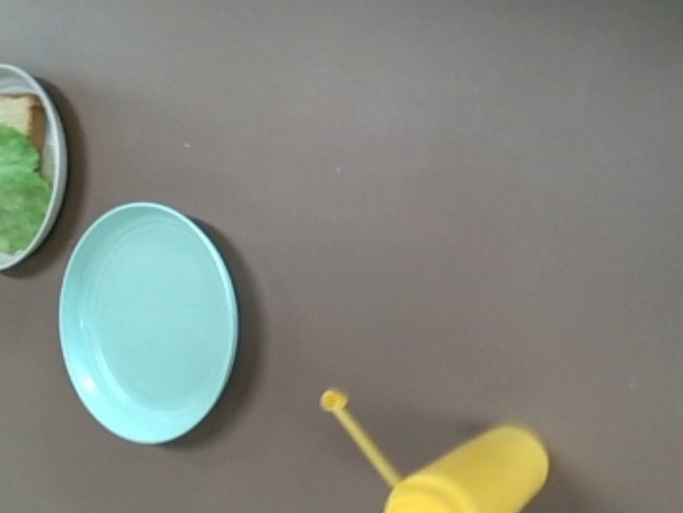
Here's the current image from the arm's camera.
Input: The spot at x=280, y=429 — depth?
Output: 562 mm
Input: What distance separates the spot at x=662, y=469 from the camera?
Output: 429 mm
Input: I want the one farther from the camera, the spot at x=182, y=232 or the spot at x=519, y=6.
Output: the spot at x=182, y=232
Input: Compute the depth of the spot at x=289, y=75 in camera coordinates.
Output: 567 mm
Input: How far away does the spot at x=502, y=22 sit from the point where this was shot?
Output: 486 mm
